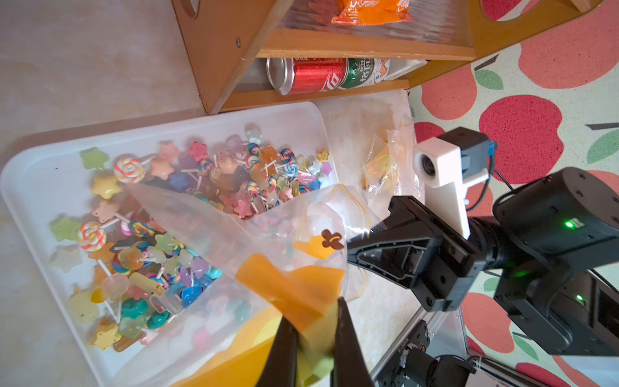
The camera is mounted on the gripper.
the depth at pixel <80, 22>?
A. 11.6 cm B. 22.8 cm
B. 22.8 cm
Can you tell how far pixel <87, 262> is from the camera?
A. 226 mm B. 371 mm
A. 226 mm
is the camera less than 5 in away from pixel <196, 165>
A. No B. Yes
A. No
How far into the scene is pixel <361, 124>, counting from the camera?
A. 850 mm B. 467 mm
B. 467 mm
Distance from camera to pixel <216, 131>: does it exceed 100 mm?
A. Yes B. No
A. Yes
